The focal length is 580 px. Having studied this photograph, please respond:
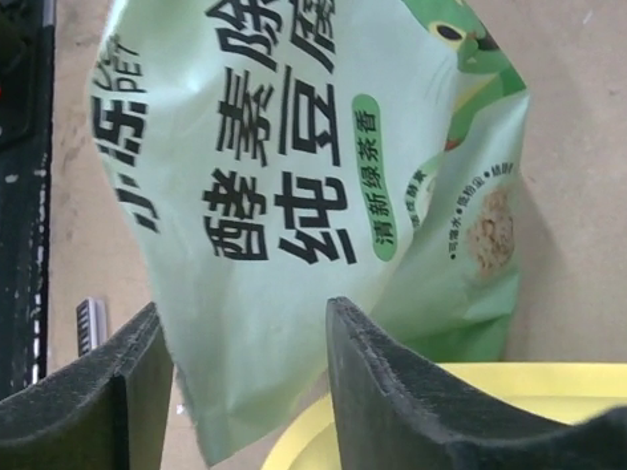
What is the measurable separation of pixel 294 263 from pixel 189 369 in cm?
3.9

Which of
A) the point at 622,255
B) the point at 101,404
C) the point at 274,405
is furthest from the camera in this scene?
the point at 622,255

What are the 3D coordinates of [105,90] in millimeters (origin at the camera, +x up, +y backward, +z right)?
(31, -120, -45)

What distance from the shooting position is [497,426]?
0.228ft

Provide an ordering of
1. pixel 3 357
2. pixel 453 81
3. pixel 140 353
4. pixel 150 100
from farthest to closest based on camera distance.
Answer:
pixel 3 357
pixel 453 81
pixel 150 100
pixel 140 353

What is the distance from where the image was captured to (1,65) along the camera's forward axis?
481 mm

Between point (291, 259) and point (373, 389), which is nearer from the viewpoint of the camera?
point (373, 389)

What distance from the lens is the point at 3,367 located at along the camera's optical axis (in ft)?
1.209

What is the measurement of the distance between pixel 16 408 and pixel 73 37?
50.4 centimetres

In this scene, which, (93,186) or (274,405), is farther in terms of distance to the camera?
(93,186)

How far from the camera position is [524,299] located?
0.288 meters

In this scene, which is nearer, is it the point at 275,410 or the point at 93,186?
the point at 275,410

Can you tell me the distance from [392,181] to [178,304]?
8.8cm

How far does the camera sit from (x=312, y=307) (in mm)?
151

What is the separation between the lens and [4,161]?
17.94 inches

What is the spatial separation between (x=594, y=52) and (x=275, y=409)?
0.284 metres

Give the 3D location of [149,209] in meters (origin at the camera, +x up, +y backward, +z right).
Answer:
(0.006, -0.121, -0.035)

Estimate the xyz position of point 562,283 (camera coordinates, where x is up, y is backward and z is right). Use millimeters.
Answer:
(-23, -286, 117)

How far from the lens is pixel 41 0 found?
1.749ft

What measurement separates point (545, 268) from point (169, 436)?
0.713 ft

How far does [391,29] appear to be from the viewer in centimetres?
19.6

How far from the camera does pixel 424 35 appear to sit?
7.89 inches

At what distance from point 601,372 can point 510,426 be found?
137 millimetres
